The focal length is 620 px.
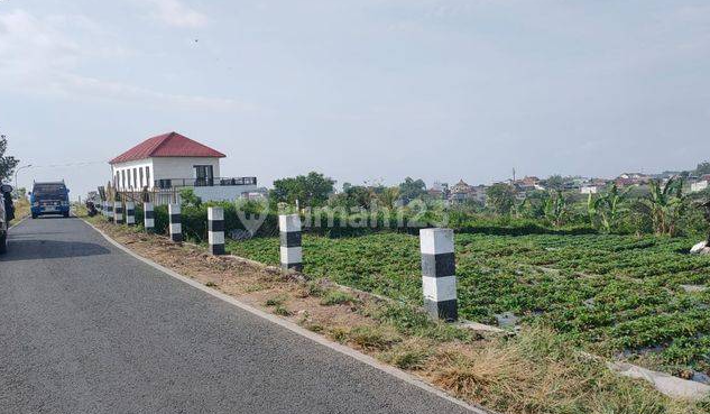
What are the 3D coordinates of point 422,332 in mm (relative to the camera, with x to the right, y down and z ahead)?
(544, 1017, 4991)

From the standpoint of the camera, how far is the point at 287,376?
4078 mm

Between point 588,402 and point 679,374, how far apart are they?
1175 millimetres

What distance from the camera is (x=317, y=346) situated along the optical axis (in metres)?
4.82

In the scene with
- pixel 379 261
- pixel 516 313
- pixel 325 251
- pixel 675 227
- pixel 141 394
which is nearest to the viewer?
pixel 141 394

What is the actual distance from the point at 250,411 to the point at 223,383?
21.2 inches

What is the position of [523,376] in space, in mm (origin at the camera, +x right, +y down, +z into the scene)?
(1050, 1058, 3862)

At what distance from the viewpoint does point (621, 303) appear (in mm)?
6519

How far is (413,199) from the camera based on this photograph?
26.6 metres

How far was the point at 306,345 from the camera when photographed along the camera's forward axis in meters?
4.85

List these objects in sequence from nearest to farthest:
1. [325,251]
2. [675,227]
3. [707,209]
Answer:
1. [325,251]
2. [707,209]
3. [675,227]

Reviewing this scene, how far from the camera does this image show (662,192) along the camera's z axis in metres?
24.3

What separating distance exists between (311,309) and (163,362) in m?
2.09

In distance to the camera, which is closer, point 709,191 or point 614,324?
point 614,324

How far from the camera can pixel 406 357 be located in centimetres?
435

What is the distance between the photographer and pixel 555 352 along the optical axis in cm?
433

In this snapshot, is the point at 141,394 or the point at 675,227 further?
the point at 675,227

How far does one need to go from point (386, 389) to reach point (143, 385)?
5.10 feet

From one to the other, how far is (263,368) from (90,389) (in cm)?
111

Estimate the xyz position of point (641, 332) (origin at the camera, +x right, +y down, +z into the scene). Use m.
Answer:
(2.43, 1.07, 5.29)

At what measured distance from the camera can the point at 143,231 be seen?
15882 mm

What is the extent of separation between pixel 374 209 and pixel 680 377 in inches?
791

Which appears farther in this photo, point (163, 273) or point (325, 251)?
point (325, 251)
